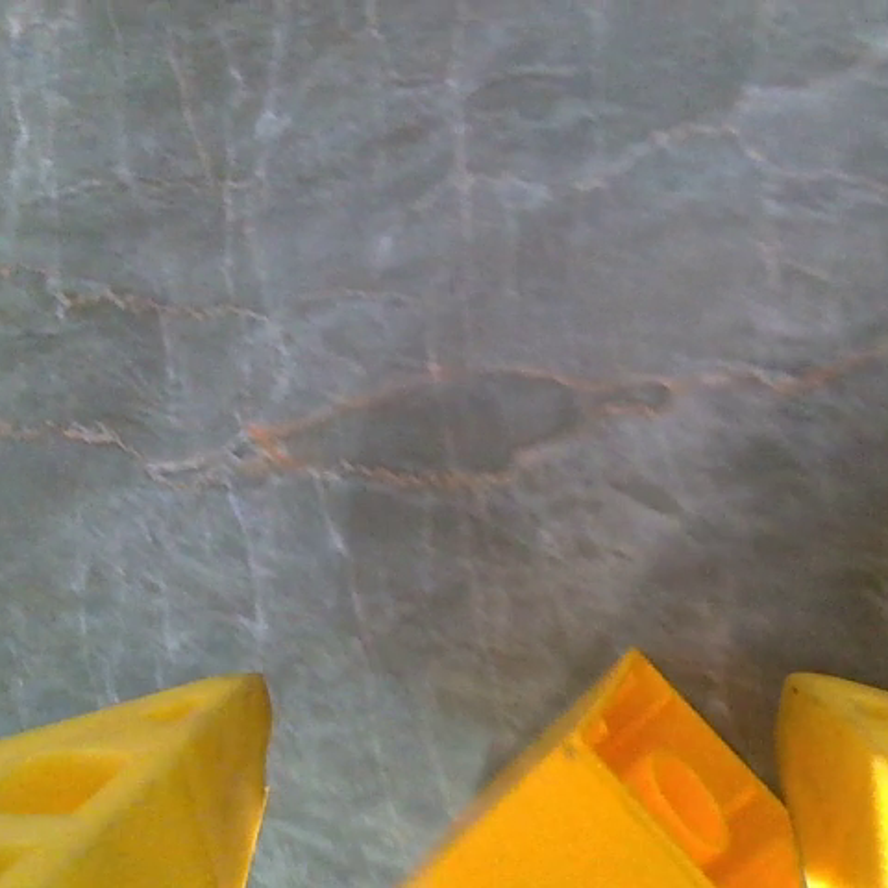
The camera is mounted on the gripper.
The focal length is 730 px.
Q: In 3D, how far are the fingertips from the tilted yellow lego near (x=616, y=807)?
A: 17 mm.
